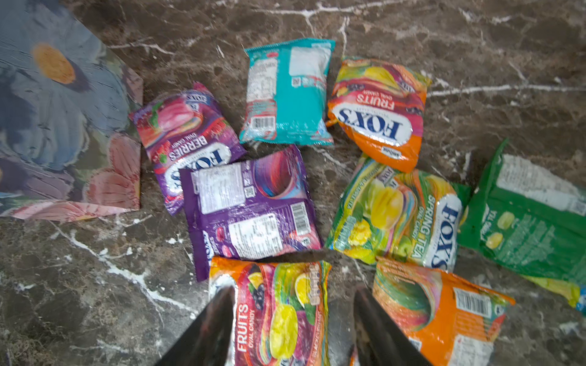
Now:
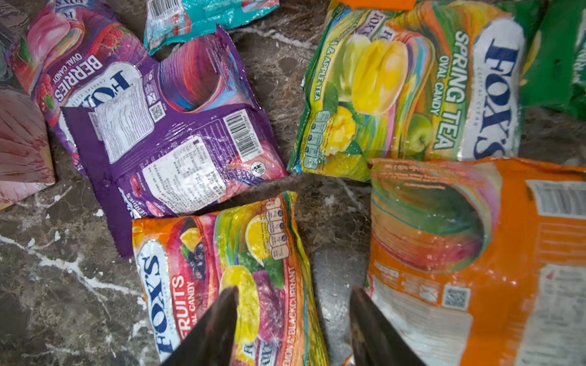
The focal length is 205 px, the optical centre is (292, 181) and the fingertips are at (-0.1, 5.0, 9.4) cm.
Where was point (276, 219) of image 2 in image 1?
[315, 278]
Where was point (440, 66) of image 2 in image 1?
[419, 212]
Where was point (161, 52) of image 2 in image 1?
[248, 143]
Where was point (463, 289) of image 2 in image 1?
[418, 341]
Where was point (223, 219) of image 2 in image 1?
[280, 271]
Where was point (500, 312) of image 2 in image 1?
[435, 357]
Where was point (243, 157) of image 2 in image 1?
[298, 232]
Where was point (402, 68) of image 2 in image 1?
[400, 207]
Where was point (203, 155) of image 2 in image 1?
[273, 226]
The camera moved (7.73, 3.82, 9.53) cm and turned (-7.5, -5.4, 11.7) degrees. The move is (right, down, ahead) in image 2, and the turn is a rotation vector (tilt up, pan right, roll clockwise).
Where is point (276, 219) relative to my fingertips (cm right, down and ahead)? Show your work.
Same point in image 1: (315, 278)
Lens distortion: small
Without the rotation = (315, 278) rotated by (7.5, 5.4, -11.7) degrees = (349, 240)
Parallax in x = 349 - 276 = 73 px
Pixels from centre = 349 - 292 = 57 px
Depth = (focal length * move right - pixels from centre * move ahead) / parallax = (205 * 7.73 - 57 * 9.53) / 73 = (1584.65 - 543.21) / 73 = 1041.44 / 73 = 14.3 cm
Right of the camera = (x - centre x) * depth / focal length = (276 - 292) * 14.3 / 205 = -1.1 cm
Down from the camera = (y - centre y) * depth / focal length = (219 - 181) * 14.3 / 205 = 2.7 cm
From the fingertips = (right, down, depth) - fingertips = (-1.1, 2.7, 14.3) - (-0.1, 5.0, 9.4) = (-1.0, -2.3, 4.9) cm
Would closing now pinch that exact spot? no
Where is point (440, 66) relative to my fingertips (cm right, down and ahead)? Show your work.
Same point in image 1: (419, 212)
Lens distortion: small, but non-square pixels can throw off triangulation
Estimated depth ≈ 12.7 cm
Right of the camera ≈ 9.2 cm
Down from the camera ≈ -6.7 cm
From the fingertips = (right, down, depth) - fingertips = (9.2, -6.7, 12.7) - (-0.1, 5.0, 9.4) = (9.3, -11.7, 3.3) cm
Would closing now pinch that exact spot? no
